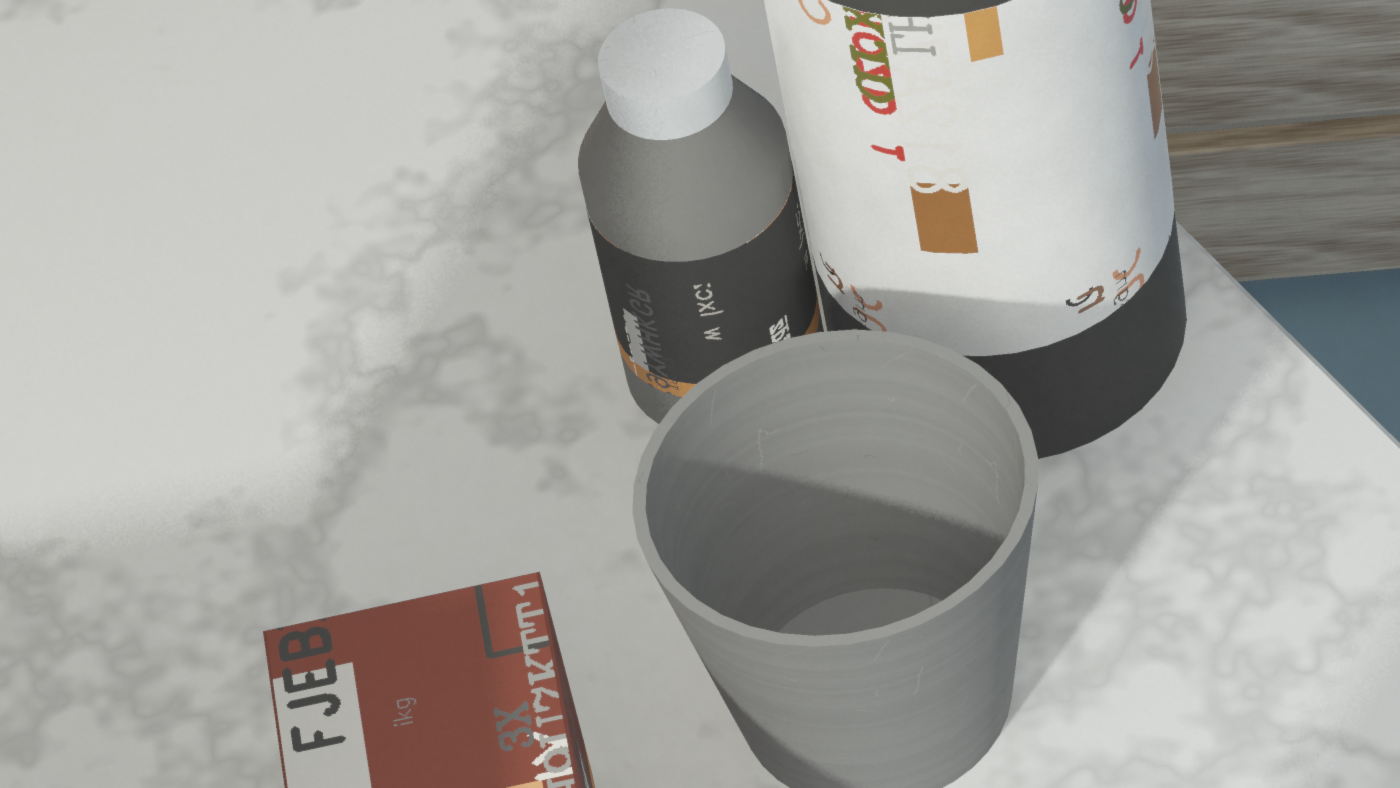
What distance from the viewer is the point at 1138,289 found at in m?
1.361

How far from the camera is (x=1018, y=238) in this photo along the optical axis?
52.14 inches

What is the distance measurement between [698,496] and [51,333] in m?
0.219

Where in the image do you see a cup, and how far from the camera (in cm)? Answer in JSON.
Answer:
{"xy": [847, 541], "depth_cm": 135.0}

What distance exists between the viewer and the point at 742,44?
58.60 inches

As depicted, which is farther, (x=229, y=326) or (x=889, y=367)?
(x=229, y=326)

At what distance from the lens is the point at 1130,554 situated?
1361mm

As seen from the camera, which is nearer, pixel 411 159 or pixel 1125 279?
pixel 1125 279

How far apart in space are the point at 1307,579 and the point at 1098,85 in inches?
5.24

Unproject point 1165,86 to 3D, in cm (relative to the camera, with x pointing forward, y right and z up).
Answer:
(225.6, 18.3, 12.1)

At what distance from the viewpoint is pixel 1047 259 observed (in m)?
1.332

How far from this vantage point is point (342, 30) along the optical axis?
151.3 cm

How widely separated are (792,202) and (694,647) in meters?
0.123

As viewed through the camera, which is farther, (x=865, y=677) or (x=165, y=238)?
(x=165, y=238)

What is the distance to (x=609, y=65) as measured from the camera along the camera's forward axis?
4.384ft

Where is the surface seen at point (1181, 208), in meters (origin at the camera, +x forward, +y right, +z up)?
(2.310, 0.194, 0.075)

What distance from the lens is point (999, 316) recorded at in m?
1.344

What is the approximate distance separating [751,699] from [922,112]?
138mm
